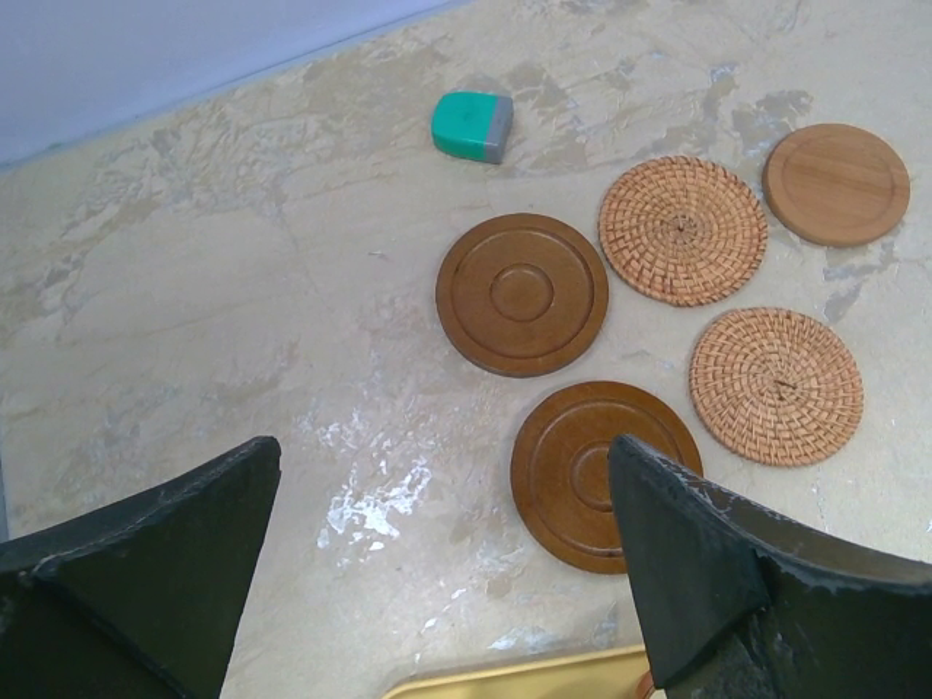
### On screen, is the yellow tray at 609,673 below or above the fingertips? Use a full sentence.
In the frame, the yellow tray at 609,673 is below the fingertips.

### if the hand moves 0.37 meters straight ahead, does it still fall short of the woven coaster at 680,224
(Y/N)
N.

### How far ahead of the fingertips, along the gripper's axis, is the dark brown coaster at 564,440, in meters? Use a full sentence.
The approach-axis offset between the TCP and the dark brown coaster at 564,440 is 0.106 meters.

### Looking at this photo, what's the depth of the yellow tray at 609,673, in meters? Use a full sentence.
The depth of the yellow tray at 609,673 is 0.301 meters.

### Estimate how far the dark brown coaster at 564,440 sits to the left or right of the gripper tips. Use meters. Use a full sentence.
The sideways correction needed to align the end effector with the dark brown coaster at 564,440 is 0.062 meters to the right.

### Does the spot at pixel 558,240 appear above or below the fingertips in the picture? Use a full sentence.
In the picture, the spot at pixel 558,240 is above the fingertips.

